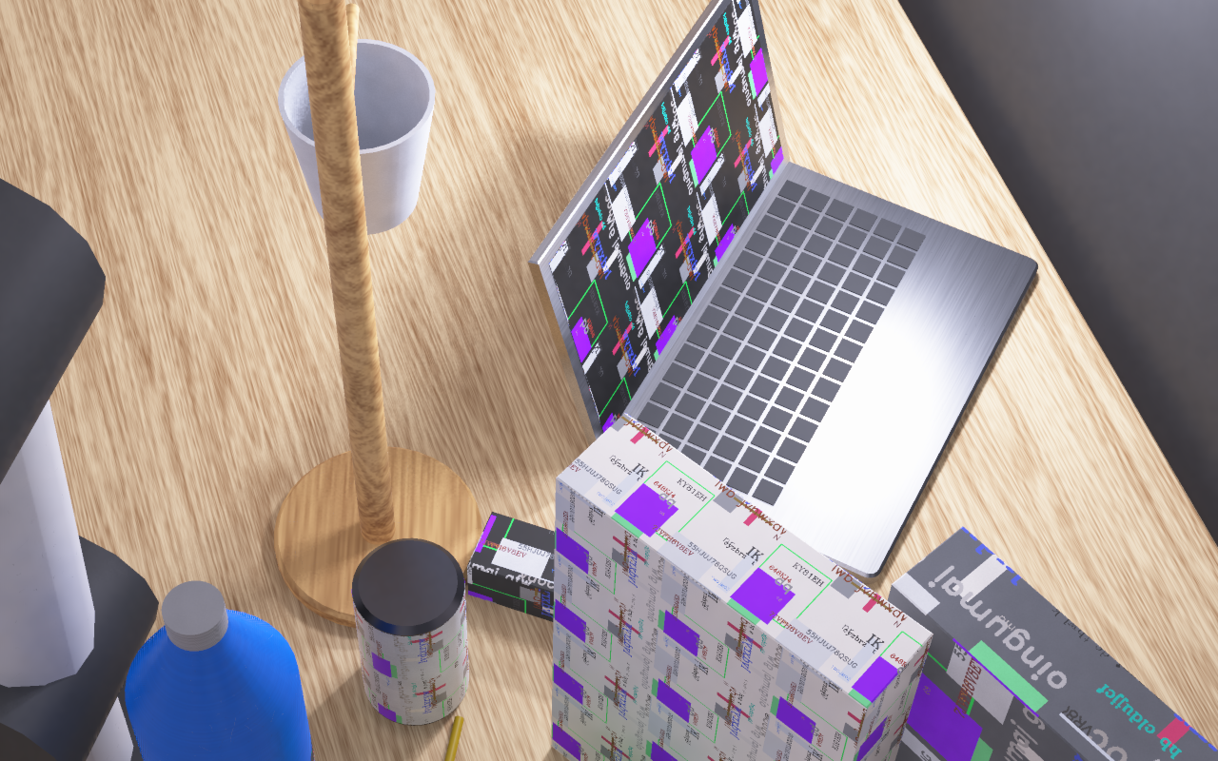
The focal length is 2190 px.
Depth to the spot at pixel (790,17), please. 1.73 meters
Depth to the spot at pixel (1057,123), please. 1.59 meters
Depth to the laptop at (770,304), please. 1.55 meters
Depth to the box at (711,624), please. 1.09 meters
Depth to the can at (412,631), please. 1.26 meters
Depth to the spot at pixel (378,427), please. 1.32 meters
